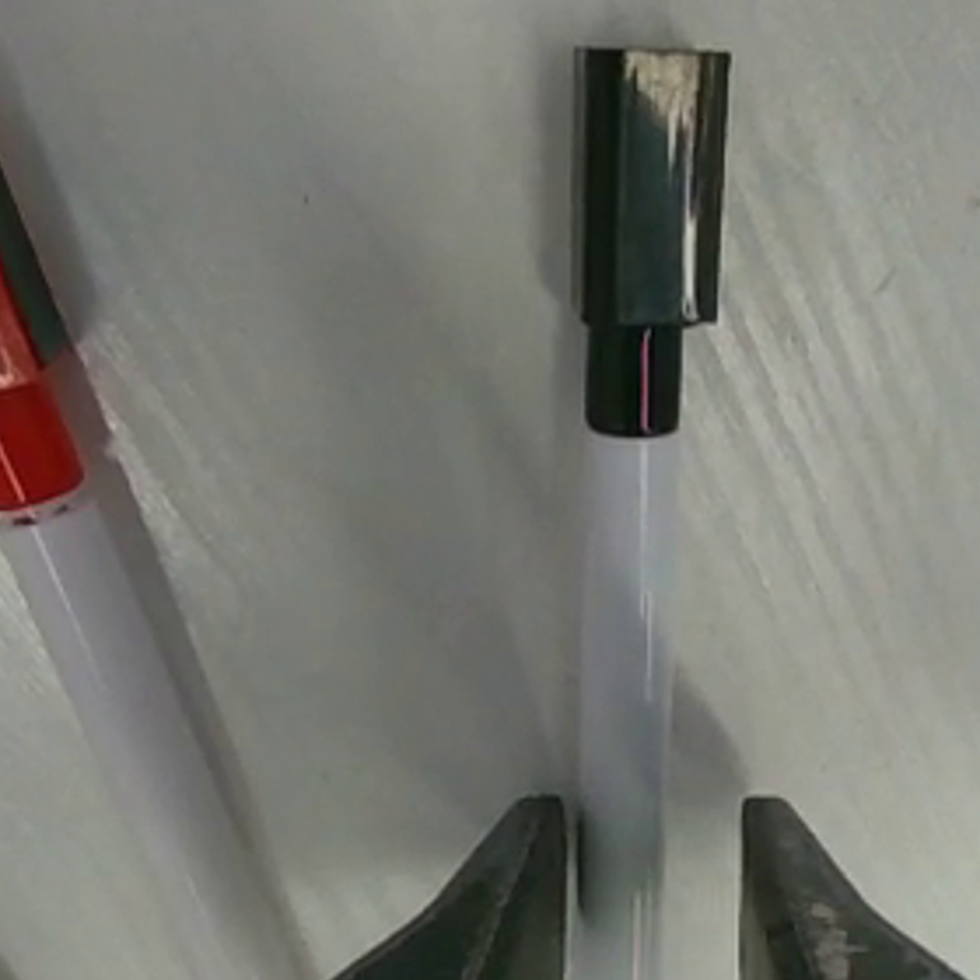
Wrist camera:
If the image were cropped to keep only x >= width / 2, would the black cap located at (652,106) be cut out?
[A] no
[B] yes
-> [A]
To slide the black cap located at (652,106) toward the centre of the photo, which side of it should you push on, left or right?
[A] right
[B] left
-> [A]
